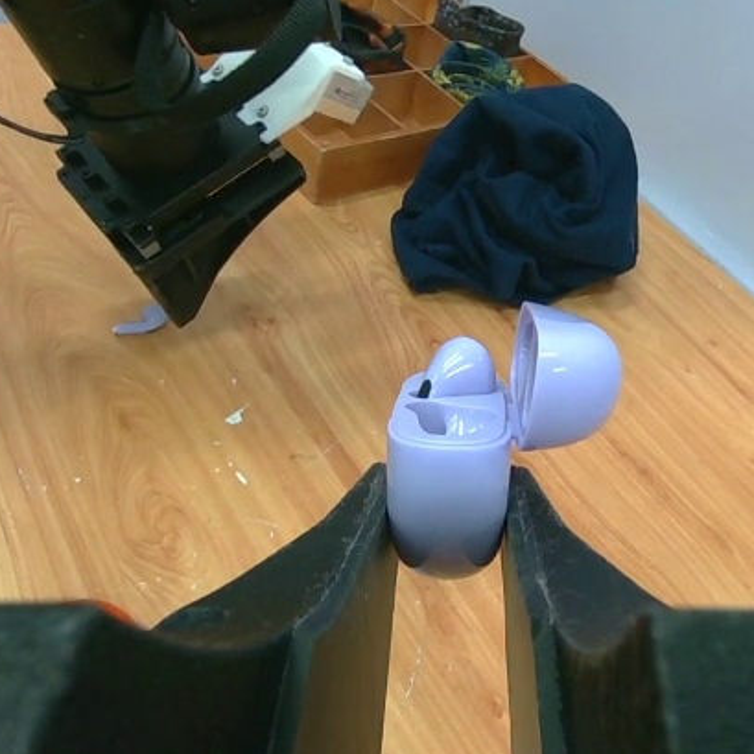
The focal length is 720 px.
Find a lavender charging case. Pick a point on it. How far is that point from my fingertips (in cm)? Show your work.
Where the fingertips would meet: pixel (452, 484), depth ≈ 14.9 cm
Lavender charging case: pixel (448, 458), depth ≈ 10.9 cm
Ahead = object depth - fingertip depth = 10.9 - 14.9 = -4.0 cm
Right of the fingertips ≈ 0.1 cm
Down from the fingertips ≈ -0.9 cm
Distance = sqrt(ahead^2 + right^2 + down^2) = sqrt((-4.0)^2 + 0.1^2 + (-0.9)^2) = 4.1 cm
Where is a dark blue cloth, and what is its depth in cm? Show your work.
Location: (518, 205)
Opposite edges: (403, 198), (636, 192)
Apparent span = sqrt((636 - 403)^2 + (198 - 192)^2) = 233 px
Real span ≈ 18.2 cm
Distance from the camera = focal length * real span / apparent span = 720 * 18.2 / 233 = 56.2 cm
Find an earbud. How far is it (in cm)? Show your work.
Location: (461, 367)
Opposite edges: (428, 369), (492, 363)
Apparent span = sqrt((492 - 428)^2 + (369 - 363)^2) = 64 px
Real span ≈ 1.2 cm
Distance from the camera = focal length * real span / apparent span = 720 * 1.2 / 64 = 13.5 cm
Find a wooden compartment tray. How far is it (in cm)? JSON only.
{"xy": [375, 153], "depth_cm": 57.7}
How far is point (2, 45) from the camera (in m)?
0.594
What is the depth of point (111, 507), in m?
0.352
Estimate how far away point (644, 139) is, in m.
0.748
